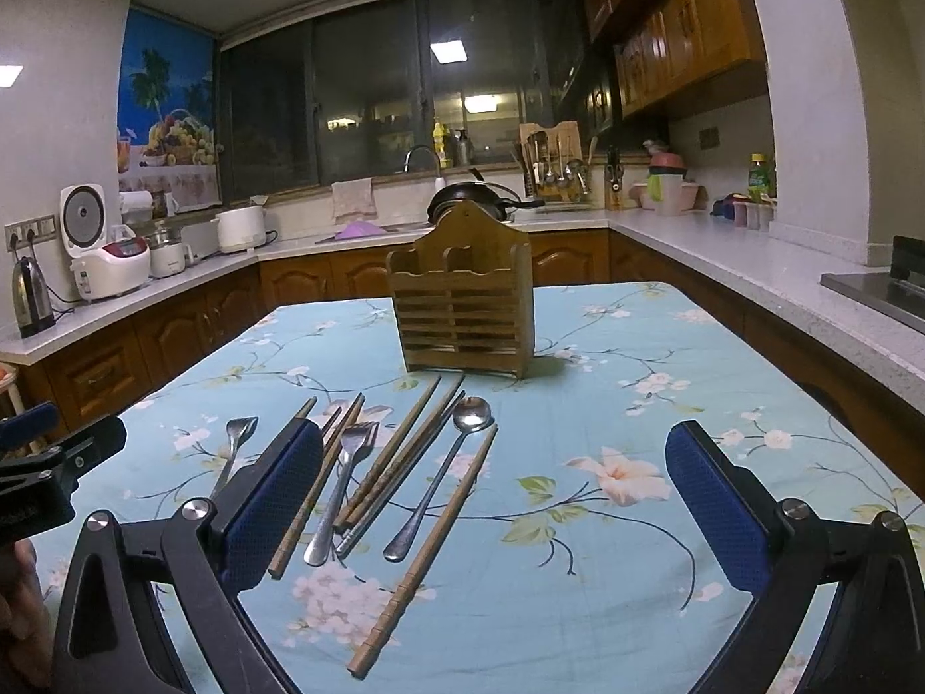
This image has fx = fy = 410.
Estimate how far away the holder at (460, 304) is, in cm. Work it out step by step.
Physical span ≈ 19.4 cm
Edge pixels: (457, 201), (462, 371)
Span in pixels = √((462 - 457)² + (371 - 201)²) = 170 px
Depth = focal length × physical span / span in pixels = 410 × 19.4 / 170 = 46.8 cm
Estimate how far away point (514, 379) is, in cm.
42.7
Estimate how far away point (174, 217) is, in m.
1.556
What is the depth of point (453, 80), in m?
1.969
